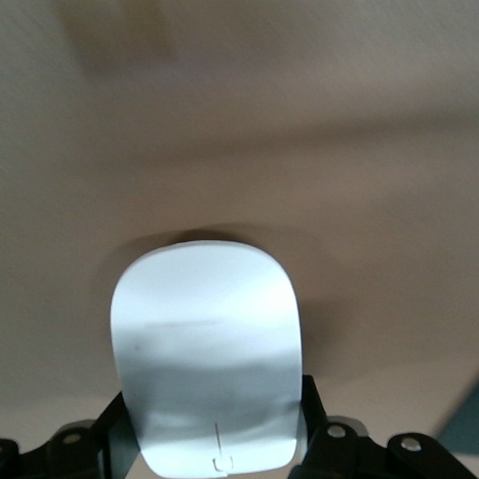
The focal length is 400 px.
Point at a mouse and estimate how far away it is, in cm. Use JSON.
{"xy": [205, 320], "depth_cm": 12.1}
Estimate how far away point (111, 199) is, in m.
0.120
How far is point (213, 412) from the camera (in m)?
0.133
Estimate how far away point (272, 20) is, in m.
0.097
